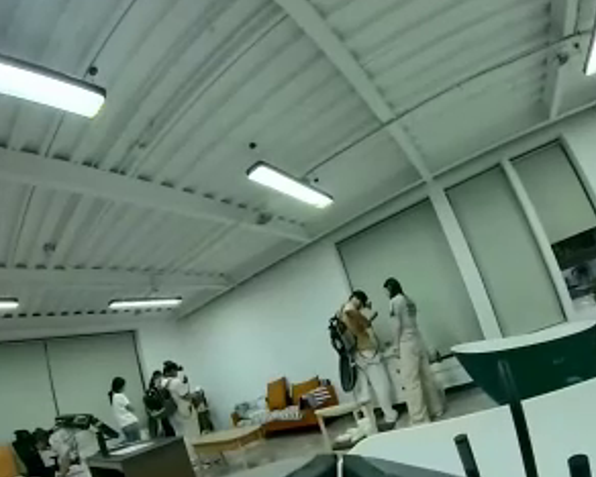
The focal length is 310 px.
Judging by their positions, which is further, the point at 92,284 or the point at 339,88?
the point at 92,284

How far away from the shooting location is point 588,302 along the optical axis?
2.771 meters

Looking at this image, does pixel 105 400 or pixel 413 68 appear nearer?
pixel 413 68

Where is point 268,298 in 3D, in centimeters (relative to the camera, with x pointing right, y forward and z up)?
(-52.5, 528.1, -103.2)

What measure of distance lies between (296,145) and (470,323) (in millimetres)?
3037

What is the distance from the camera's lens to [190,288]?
5.107 metres

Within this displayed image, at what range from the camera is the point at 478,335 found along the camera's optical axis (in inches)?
134.75

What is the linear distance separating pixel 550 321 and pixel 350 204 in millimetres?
3116

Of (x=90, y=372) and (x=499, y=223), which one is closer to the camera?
(x=499, y=223)

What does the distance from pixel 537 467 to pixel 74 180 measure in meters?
3.103

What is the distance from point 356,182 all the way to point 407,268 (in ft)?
4.573

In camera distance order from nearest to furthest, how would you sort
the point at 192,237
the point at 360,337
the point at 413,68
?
the point at 413,68
the point at 360,337
the point at 192,237

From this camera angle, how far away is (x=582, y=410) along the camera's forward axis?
640 millimetres

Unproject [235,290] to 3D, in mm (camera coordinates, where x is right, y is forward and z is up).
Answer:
(-1174, 5692, -949)

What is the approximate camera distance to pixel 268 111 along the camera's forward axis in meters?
2.539

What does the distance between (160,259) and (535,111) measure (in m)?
5.379

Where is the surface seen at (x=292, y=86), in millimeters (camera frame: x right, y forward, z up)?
(-57, 2374, 1190)

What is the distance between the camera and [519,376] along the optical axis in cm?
190.0

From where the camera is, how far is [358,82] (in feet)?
7.434

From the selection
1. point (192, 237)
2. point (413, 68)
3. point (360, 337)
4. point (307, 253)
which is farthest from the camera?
point (307, 253)

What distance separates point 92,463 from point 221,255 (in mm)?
3459

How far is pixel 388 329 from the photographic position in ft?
13.518

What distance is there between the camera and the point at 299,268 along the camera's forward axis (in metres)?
5.035
